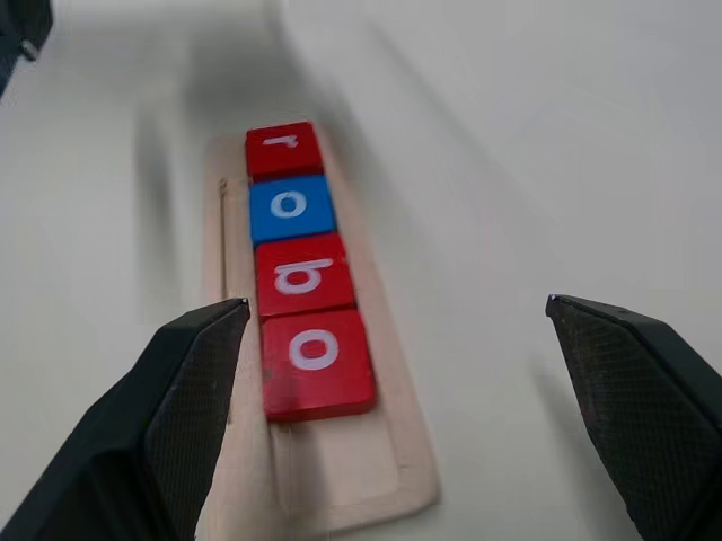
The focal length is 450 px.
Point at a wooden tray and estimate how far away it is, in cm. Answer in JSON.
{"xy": [314, 478], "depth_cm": 12.2}
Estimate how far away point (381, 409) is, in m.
0.133
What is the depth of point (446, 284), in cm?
16.5
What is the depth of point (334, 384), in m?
0.129
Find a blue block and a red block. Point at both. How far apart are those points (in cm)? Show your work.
Blue block: pixel (291, 207), depth ≈ 17.1 cm
Red block: pixel (317, 363), depth ≈ 13.3 cm
Offset across the image ≈ 5.4 cm
Depth offset = 17.1 - 13.3 = 3.8 cm
Straight-line distance = sqrt(offset across the image^2 + depth offset^2) = sqrt(5.4^2 + 3.8^2) = 6.6 cm
